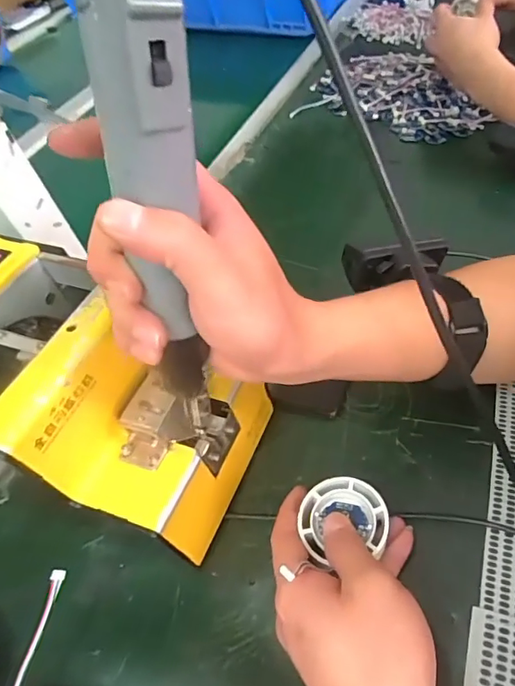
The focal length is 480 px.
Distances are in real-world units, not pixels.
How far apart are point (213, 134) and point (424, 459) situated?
1044 millimetres

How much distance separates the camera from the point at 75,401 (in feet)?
0.907

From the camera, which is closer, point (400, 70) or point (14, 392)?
point (14, 392)

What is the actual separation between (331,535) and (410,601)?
5.6 cm

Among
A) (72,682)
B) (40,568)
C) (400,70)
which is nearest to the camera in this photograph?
(72,682)

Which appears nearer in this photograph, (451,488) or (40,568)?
(451,488)

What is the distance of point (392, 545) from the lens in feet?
0.960

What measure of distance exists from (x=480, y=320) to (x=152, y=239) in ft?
0.634

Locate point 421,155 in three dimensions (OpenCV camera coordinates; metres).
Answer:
(0.215, -0.241, 0.586)

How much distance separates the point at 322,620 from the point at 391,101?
2.098ft

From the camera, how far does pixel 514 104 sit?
51.4 centimetres

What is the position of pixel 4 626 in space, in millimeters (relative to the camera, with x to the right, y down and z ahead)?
(-152, 177, 340)

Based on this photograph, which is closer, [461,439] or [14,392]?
[14,392]

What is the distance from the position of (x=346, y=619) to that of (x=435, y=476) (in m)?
0.138

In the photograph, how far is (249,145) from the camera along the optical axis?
622 millimetres

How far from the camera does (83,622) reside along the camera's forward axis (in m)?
0.324

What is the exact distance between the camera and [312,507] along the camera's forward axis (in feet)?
0.980

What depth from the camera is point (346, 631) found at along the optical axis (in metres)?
0.216

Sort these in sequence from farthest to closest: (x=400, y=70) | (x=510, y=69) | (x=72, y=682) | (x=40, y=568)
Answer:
(x=400, y=70) → (x=510, y=69) → (x=40, y=568) → (x=72, y=682)

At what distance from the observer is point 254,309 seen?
0.678ft

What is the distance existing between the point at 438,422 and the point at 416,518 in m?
0.077

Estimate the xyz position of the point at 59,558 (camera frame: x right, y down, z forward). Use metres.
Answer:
(-0.124, 0.142, 0.351)

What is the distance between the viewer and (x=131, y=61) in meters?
0.158
